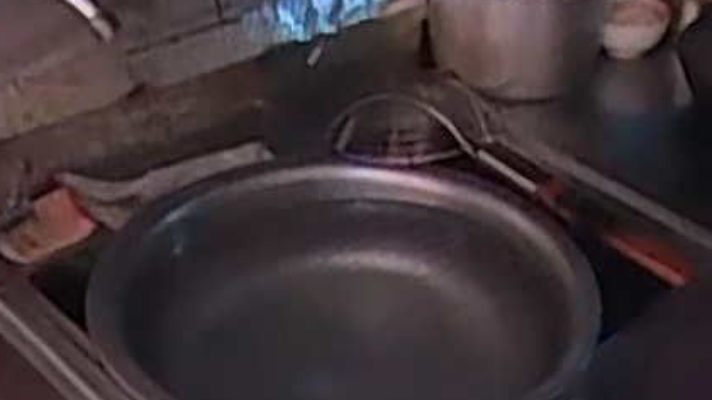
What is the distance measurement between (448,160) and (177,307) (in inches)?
12.64

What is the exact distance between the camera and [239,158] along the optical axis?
1.286 m

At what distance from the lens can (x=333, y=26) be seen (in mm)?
1415

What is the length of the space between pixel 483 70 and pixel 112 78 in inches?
18.10

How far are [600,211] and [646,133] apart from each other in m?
0.451

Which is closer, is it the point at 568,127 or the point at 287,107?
the point at 287,107

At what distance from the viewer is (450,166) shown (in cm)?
126.5

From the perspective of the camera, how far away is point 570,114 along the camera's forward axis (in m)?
1.547

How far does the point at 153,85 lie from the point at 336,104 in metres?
0.258

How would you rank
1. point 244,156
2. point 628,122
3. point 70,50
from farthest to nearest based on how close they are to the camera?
1. point 628,122
2. point 244,156
3. point 70,50

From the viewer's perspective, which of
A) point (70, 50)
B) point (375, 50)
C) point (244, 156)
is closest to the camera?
point (70, 50)

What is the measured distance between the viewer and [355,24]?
1434 millimetres

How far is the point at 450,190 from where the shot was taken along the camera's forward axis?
49.53 inches

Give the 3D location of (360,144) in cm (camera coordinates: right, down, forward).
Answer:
(0.5, -6.0, 129.9)

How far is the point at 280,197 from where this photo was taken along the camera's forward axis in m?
1.275

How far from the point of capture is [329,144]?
1307 millimetres

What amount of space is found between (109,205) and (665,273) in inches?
21.67

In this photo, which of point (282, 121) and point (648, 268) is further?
point (282, 121)

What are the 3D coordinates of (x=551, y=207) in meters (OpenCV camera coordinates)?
(0.200, 0.008, 1.215)

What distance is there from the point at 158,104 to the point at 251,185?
0.127 meters

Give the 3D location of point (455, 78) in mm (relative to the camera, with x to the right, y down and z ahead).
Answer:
(119, -146, 1432)

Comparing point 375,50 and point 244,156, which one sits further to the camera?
point 375,50

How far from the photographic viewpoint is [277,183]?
1284 mm
